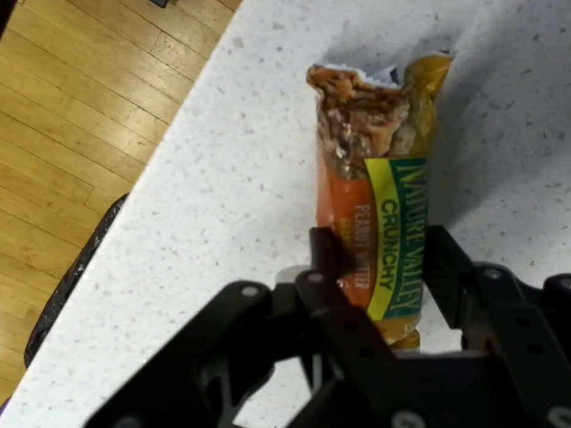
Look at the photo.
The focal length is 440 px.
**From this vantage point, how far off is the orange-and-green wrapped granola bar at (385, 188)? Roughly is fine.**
14 cm

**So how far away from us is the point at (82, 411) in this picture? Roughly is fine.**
23 cm

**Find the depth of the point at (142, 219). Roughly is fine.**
18 cm

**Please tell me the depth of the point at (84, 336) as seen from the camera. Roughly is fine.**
21 cm

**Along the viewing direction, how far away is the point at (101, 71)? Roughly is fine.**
97 cm

